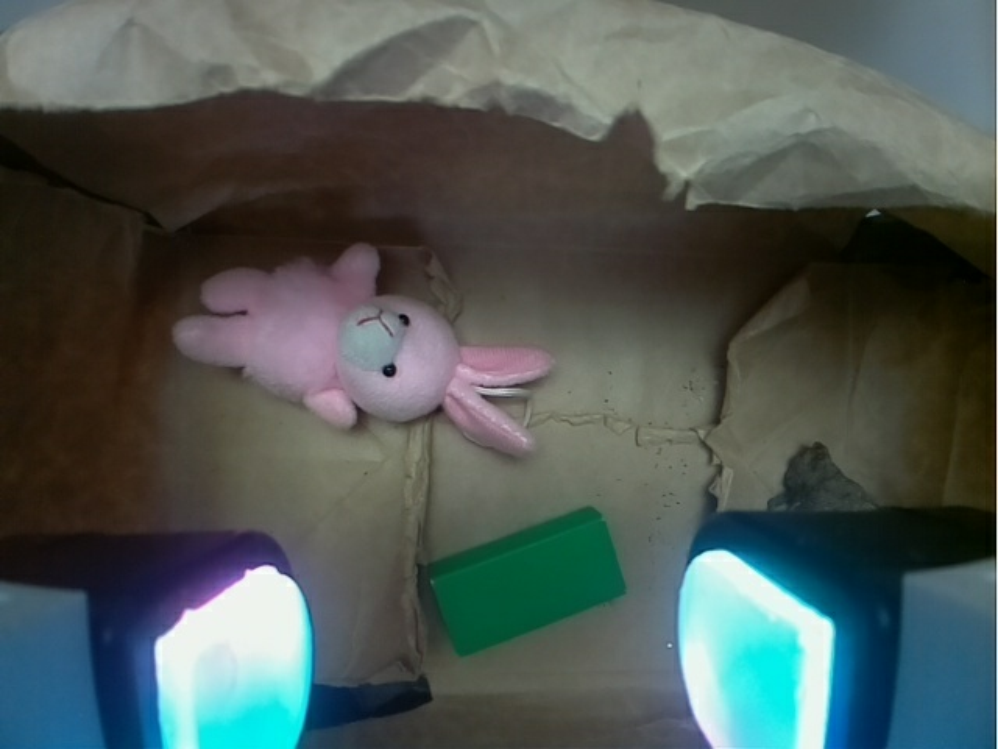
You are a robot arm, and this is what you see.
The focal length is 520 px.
Operator: Does the green block located at x=552, y=570 stretch wider than 20 millimetres? (Y/N)
Robot: Y
Operator: Give me the range from the camera to the green block located at x=552, y=570. Answer in mm.
Robot: 169 millimetres
Operator: Could you tell me how far apart the green block located at x=552, y=570 and the small fluffy pink plush bunny located at x=306, y=328 really are? Answer in mm.
Robot: 110 millimetres
